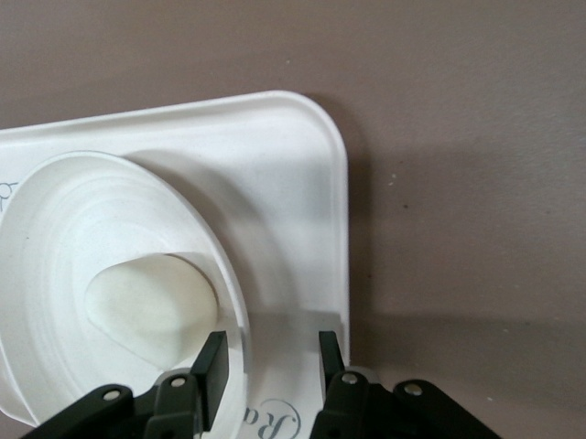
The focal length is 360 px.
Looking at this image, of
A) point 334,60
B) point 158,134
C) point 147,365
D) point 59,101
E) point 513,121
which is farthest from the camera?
point 59,101

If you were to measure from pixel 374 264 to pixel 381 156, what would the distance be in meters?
0.049

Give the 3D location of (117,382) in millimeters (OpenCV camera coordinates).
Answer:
(-112, 102, 221)

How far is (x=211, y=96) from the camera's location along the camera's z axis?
185 mm

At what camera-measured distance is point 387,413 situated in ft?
0.345

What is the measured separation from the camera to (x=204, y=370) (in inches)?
4.97

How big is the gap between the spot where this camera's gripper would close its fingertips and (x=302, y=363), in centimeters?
1.8

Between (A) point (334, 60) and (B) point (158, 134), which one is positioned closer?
(A) point (334, 60)

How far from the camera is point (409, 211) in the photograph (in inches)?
6.02

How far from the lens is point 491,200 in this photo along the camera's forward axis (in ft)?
0.459

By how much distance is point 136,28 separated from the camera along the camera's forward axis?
0.200 m

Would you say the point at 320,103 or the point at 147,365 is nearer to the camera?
the point at 320,103

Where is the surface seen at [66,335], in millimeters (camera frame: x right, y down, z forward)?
(-150, 75, 231)

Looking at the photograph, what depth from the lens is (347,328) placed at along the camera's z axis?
0.162 metres

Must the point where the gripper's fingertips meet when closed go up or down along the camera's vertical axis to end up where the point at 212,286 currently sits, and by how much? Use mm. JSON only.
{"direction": "up", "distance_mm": 26}

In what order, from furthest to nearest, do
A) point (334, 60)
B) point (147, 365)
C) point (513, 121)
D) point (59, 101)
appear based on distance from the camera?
point (59, 101) > point (147, 365) > point (334, 60) > point (513, 121)

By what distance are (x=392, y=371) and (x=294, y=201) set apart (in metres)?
0.091

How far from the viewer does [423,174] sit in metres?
0.149

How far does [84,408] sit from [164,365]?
67 mm

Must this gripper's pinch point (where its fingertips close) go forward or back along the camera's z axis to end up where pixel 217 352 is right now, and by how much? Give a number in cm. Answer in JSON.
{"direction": "back", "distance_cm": 2.1}

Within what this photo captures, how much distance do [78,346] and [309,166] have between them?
0.643 feet

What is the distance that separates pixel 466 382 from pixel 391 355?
33 millimetres

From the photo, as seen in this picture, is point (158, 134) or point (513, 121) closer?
point (513, 121)

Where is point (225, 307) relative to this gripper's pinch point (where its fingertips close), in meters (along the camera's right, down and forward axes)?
(-0.025, -0.015, 0.017)

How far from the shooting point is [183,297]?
0.555 feet

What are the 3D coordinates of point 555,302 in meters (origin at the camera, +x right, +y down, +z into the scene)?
(0.100, 0.031, 0.135)

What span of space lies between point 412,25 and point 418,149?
50 millimetres
